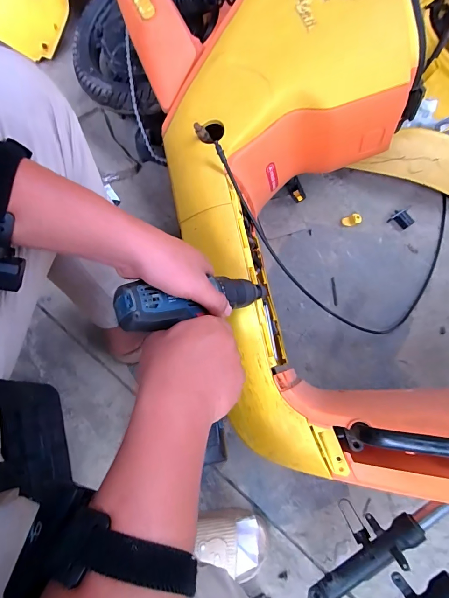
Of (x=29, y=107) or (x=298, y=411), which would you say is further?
(x=298, y=411)

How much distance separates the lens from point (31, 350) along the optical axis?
71.0cm

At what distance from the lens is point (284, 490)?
2.088 feet

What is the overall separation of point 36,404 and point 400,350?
0.70m

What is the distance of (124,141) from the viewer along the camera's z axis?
32.27 inches

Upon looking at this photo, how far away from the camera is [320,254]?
75.1 cm

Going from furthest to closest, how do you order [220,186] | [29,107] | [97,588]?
[220,186] → [29,107] → [97,588]

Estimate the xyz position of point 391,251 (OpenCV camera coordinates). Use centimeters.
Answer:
(37.0, -10.6, 74.6)

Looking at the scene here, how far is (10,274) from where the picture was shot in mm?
304

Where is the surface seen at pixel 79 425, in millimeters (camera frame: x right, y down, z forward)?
(-286, 249, 667)

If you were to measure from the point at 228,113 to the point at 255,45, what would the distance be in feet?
0.35

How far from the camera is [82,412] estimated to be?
67.9 cm

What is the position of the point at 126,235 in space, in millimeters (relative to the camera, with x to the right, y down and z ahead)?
(-83, -54, 287)

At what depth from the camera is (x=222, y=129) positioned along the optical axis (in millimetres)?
532

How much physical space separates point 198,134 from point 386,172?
44.9 cm

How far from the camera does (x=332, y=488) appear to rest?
642mm

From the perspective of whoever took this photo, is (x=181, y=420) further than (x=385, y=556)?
No

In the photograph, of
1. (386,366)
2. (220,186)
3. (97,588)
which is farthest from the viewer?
(386,366)

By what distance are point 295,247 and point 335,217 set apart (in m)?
0.12

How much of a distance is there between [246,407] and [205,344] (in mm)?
170

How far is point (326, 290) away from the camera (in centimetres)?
73.0

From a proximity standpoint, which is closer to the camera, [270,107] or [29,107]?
[29,107]

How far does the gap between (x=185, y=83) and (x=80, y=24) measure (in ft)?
1.43
